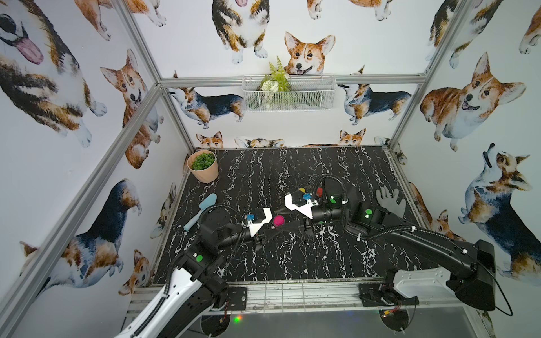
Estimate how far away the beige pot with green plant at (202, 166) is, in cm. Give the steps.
Opposite edges: (200, 149), (204, 183)
Physical size: about 17.6 cm
Size in pixels = sqrt((204 - 200)^2 + (183 - 149)^2) = 34 px
Focal length: about 210 px
Depth = focal length * physical size / size in pixels = 210 * 17.6 / 34 = 108.7 cm
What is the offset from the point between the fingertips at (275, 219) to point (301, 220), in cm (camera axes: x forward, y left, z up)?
-5.5, -6.9, 1.2
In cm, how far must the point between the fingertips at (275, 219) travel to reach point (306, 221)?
9.7
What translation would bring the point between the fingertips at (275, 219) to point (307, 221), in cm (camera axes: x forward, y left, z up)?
-5.4, -8.4, 0.8
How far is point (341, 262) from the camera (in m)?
0.837
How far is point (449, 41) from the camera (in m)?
0.820
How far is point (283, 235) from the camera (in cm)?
90.4
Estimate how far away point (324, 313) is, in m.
0.733
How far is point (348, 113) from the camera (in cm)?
112.6
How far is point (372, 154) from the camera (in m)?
1.217
